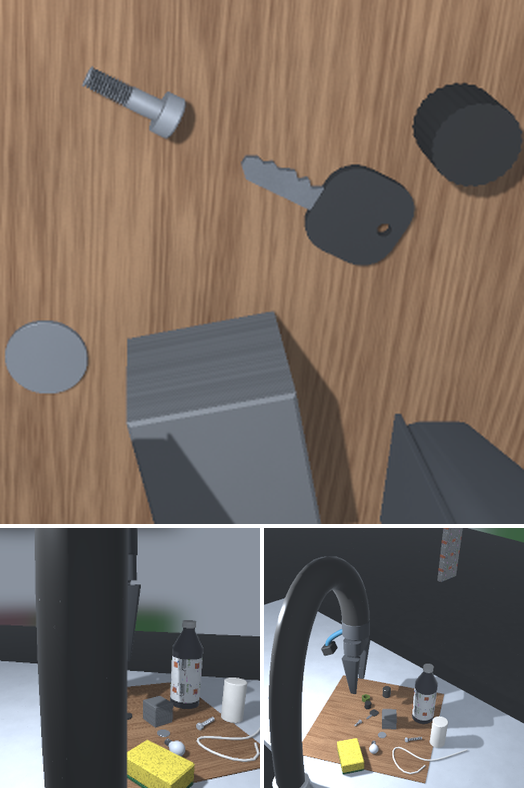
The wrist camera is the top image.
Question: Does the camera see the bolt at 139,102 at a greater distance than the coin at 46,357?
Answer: nope

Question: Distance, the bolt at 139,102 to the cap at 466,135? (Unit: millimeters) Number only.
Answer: 82

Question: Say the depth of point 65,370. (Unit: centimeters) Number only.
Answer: 28.7

